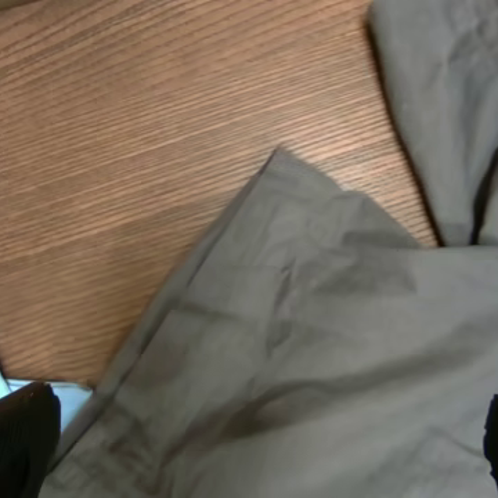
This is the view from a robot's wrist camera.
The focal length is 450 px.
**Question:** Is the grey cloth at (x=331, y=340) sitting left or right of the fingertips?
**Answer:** Right.

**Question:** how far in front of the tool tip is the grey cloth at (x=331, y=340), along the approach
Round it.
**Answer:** ~7 inches.

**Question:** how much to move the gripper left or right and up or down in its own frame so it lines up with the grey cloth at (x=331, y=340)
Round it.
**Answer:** Right by 1 inch / down by 5 inches.

